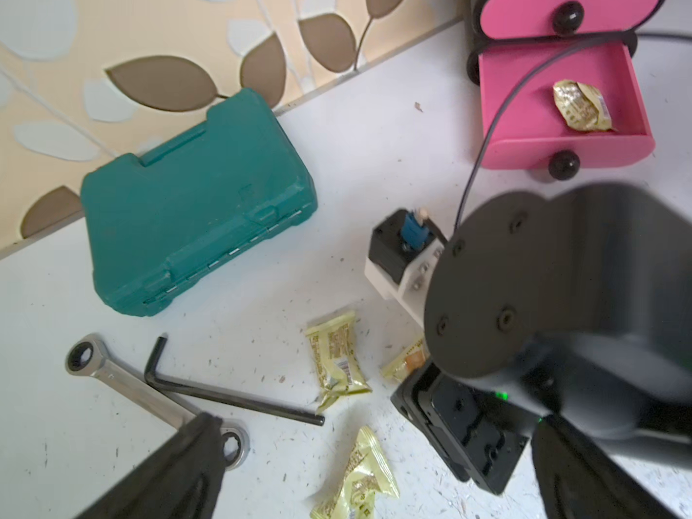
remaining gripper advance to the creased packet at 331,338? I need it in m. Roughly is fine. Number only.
0.18
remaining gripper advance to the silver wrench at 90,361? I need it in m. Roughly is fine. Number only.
0.19
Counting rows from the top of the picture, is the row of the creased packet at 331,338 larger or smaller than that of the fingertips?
Smaller
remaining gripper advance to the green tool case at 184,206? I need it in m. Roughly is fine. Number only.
0.27
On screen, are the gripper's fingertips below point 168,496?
No
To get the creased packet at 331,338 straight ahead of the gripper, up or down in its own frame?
down
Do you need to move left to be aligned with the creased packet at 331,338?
Yes
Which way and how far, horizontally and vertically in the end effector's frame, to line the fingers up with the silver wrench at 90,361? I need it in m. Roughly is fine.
left by 0.31 and down by 0.17
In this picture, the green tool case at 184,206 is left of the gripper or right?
left
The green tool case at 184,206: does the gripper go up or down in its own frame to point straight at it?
down
